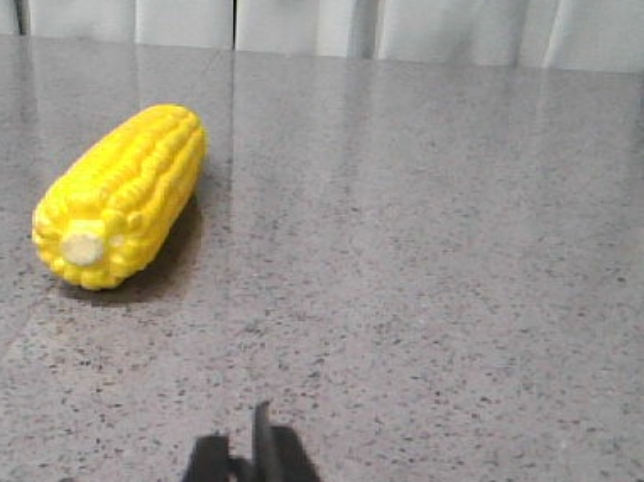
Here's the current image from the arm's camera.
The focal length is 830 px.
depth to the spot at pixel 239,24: 29.6 inches
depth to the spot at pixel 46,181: 17.1 inches
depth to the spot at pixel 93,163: 13.2 inches
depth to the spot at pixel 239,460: 4.1 inches
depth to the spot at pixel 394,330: 12.7 inches
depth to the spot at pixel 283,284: 13.8 inches
